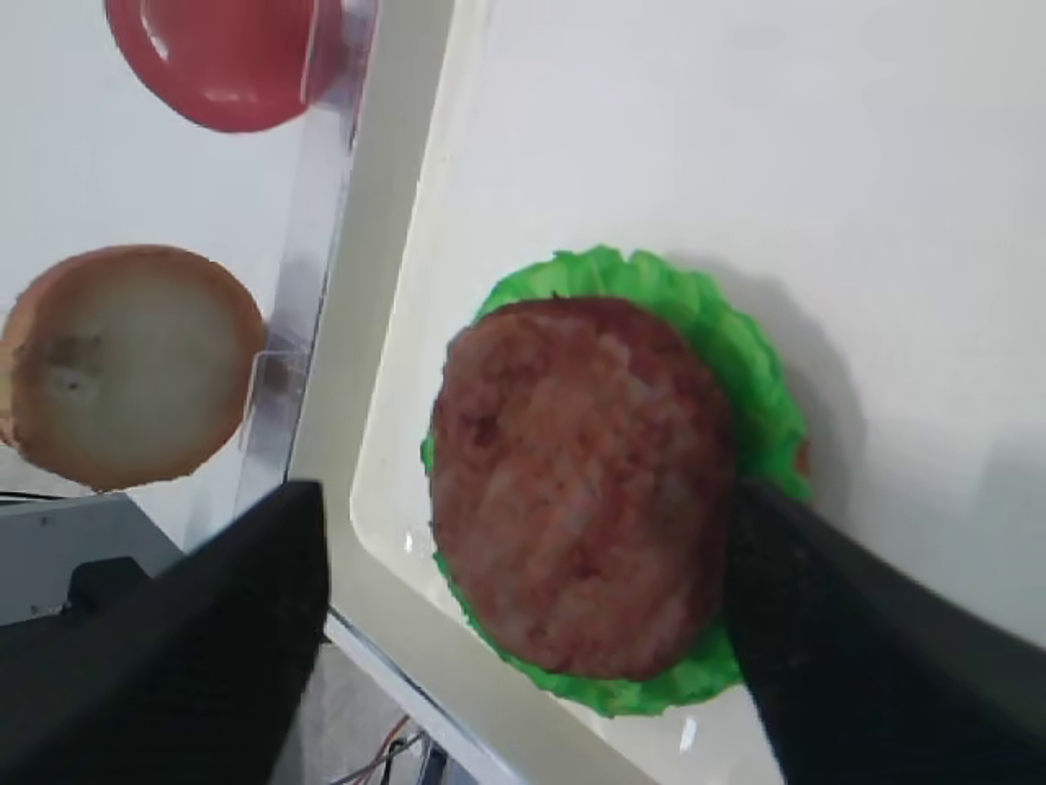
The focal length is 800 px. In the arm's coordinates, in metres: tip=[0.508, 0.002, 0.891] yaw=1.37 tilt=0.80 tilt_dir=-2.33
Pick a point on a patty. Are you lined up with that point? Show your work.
Patty: pixel (579, 481)
Where the gripper would land if it went straight down: (681, 497)
Offset right in the image ~ -0.020 m
Offset up in the image ~ 0.002 m
Image right, in the arm's axes = (cos(yaw), sin(yaw)) = (cos(1.37), sin(1.37)) = (0.199, 0.980)
Image up, in the arm's axes = (-sin(yaw), cos(yaw)) = (-0.980, 0.199)
Move = offset right * image right + offset up * image up = -0.020 * (0.199, 0.980) + 0.002 * (-0.980, 0.199) = (-0.006, -0.019) m
Target = tip + move = (0.508, 0.002) + (-0.006, -0.019) = (0.502, -0.017) m
Distance to move = sqrt((-0.006)**2 + (-0.019)**2) = 0.01992 m
Lined up (within 0.02 m)? 0.01992 < 0.02, so yes
